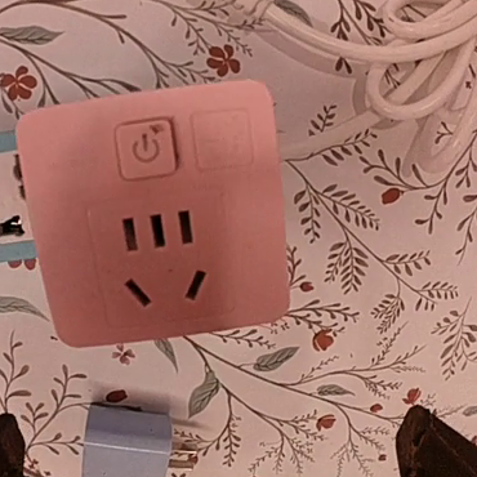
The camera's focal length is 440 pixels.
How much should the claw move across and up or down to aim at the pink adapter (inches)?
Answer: 0.5 in to the left and 2.0 in up.
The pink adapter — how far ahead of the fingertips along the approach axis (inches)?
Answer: 1.1 in.
